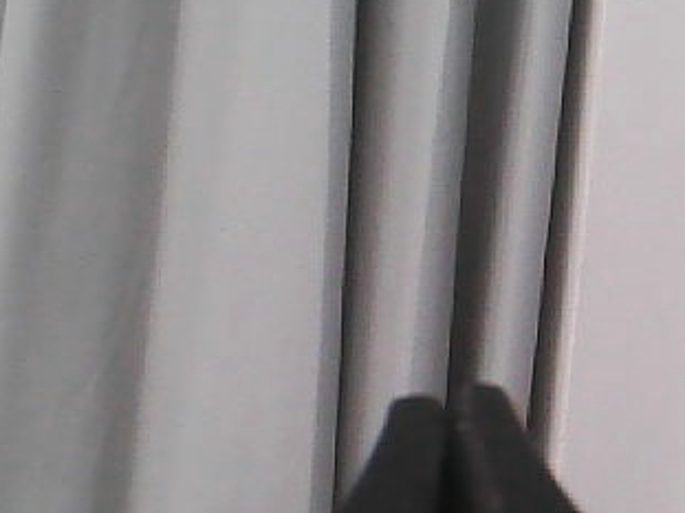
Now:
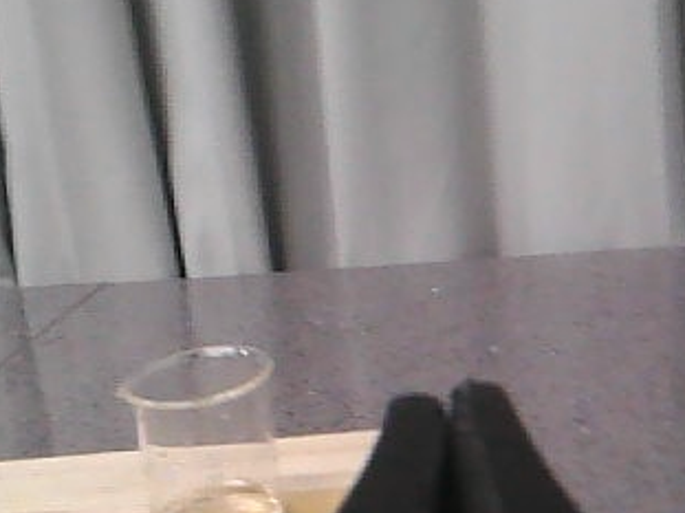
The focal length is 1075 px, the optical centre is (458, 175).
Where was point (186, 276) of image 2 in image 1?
out of view
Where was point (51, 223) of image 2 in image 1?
out of view
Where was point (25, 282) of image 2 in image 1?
out of view
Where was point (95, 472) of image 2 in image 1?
out of view
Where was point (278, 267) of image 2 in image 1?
out of view
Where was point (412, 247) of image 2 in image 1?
out of view
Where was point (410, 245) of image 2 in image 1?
out of view
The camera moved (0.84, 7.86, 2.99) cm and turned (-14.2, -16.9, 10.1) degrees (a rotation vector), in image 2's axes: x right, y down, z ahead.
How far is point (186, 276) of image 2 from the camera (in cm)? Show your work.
In image 1: out of view, so can't triangulate
Estimated depth ≈ 78.3 cm
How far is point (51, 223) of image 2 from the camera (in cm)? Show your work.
In image 1: out of view, so can't triangulate
Estimated depth ≈ 77.2 cm
